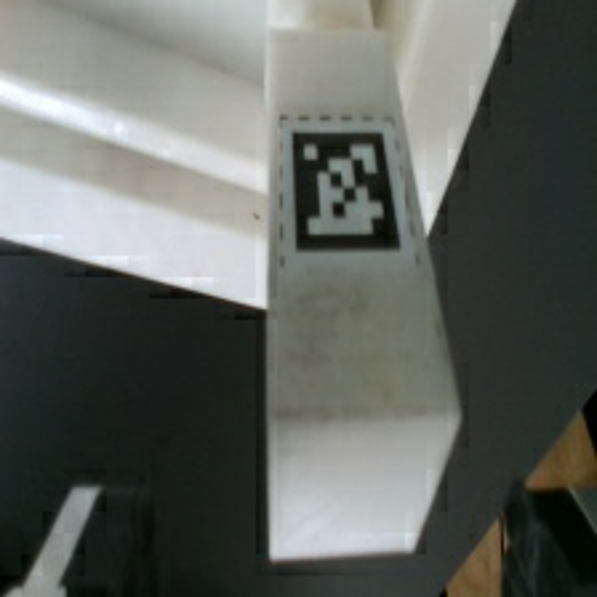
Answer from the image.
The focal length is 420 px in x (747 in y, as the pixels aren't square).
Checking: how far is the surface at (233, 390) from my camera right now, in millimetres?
232
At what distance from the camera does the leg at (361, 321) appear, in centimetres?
7.8
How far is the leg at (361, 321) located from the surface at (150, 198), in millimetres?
93
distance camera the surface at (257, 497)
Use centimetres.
28.2
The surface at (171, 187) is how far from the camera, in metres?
0.145
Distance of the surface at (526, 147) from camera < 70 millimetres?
Nope.
